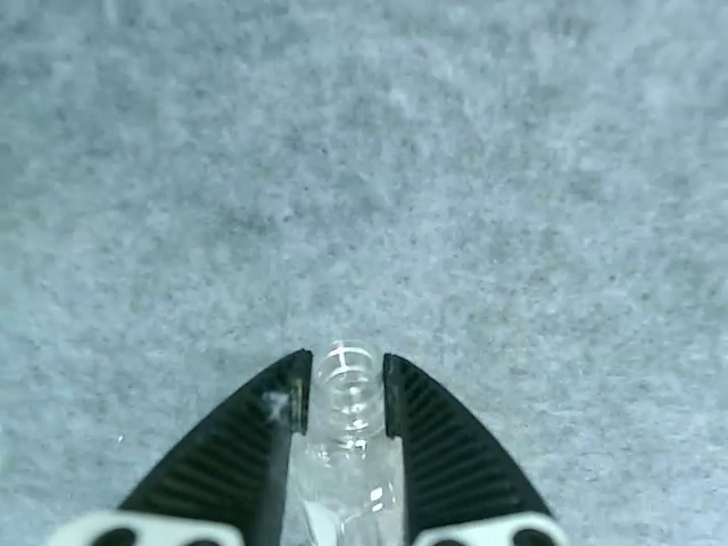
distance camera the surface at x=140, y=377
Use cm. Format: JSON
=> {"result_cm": 17.2}
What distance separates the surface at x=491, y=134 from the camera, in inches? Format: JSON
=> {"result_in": 4.5}
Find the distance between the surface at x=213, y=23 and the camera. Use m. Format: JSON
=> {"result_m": 0.106}
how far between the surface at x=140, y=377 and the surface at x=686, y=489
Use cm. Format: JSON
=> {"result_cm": 19.0}
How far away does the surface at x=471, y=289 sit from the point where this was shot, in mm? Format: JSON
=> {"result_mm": 138}
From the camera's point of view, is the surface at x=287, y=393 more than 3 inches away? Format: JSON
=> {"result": true}
